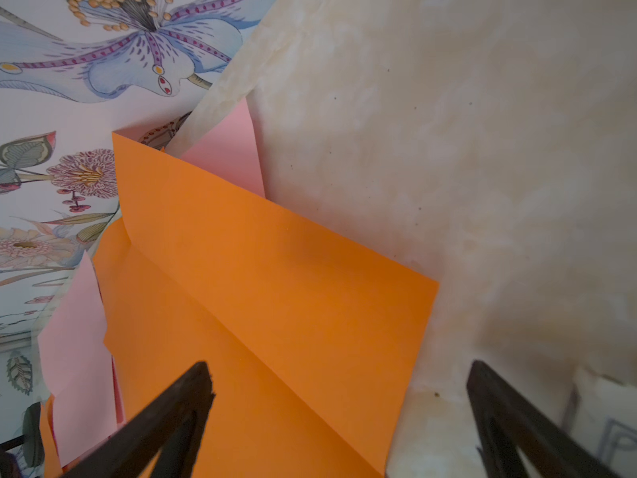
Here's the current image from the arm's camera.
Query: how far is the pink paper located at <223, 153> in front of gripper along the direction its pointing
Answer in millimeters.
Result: Roughly 136 mm
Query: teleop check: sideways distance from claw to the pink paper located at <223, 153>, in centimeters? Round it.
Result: 9 cm left
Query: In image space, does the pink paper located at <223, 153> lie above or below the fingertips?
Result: Above
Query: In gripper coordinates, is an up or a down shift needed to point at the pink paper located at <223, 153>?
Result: Up
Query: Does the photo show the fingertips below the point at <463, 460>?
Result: No
